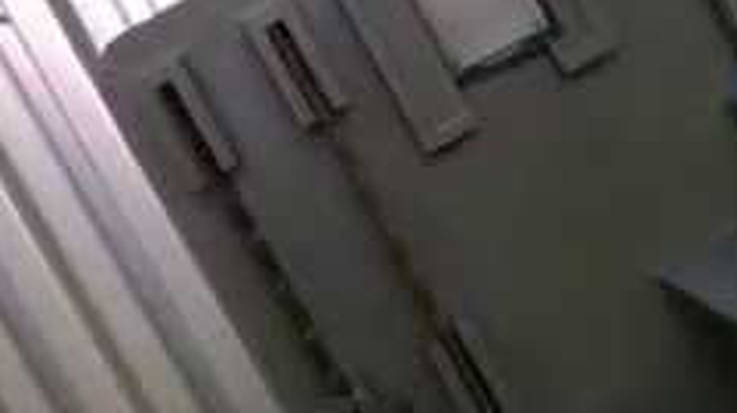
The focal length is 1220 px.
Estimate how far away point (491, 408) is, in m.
0.356
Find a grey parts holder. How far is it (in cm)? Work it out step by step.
Position in the image: (433, 137)
Edges: (248, 337), (736, 67)
Span in pixels = sqrt((736 - 248)^2 + (337 - 67)^2) = 558 px
Real span: about 16.9 cm
Distance = focal length * real span / span in pixels = 1220 * 16.9 / 558 = 36.9 cm
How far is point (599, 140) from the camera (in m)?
0.368
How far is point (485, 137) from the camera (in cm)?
36.7
